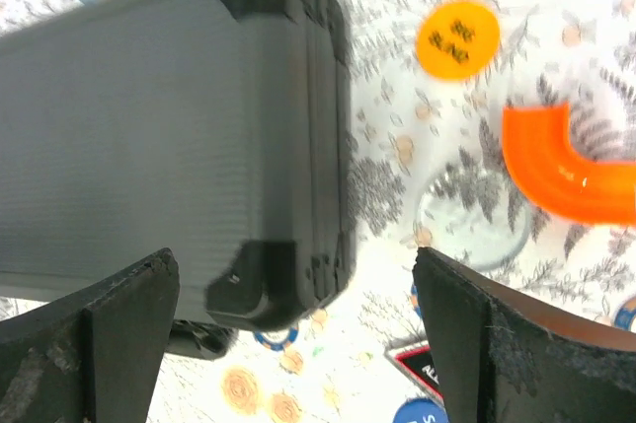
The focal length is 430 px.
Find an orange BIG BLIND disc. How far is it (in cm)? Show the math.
Location: (458, 38)
Edge pixels: (431, 14), (483, 66)
Size in the image = √((483 - 431)² + (66 - 14)²) = 74 px
True size ≈ 4.7 cm
Distance = focal length × true size / size in the image = 430 × 4.7 / 74 = 27.3 cm
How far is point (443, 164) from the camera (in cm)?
26.7
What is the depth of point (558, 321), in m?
0.081
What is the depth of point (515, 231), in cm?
24.8
